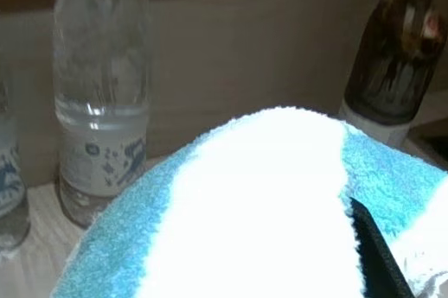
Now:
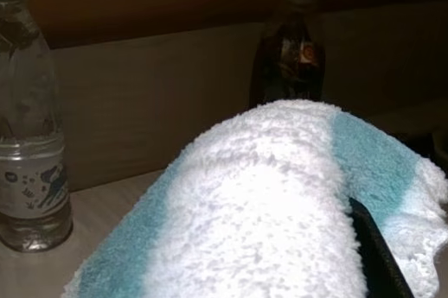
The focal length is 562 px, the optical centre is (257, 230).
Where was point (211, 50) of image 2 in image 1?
[302, 10]
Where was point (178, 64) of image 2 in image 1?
[267, 24]
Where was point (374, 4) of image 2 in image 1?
out of view
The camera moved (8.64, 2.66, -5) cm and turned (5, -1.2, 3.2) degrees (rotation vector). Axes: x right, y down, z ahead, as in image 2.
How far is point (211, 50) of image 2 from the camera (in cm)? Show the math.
In image 1: (302, 10)
Lens distortion: small
With the camera's turn undone = (302, 10) rotated by (-5, 1.2, -3.2) degrees = (302, 62)
Shift in x = 302 - 211 = 91 px
Pixels from centre = 302 - 257 = 45 px
Depth = (focal length × move right - pixels from centre × move ahead) / shift = (562 × 8.64 - 45 × (-5)) / 91 = (4855.68 - (-225)) / 91 = 5080.68 / 91 = 55.8 cm
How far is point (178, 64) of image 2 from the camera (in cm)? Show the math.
In image 1: (267, 24)
Lens distortion: small
With the camera's turn undone = (267, 24) rotated by (-5, 1.2, -3.2) degrees = (268, 77)
Shift in x = 268 - 178 = 90 px
Pixels from centre = 268 - 257 = 11 px
Depth = (focal length × move right - pixels from centre × move ahead) / shift = (562 × 8.64 - 11 × (-5)) / 90 = (4855.68 - (-55)) / 90 = 4910.68 / 90 = 54.6 cm
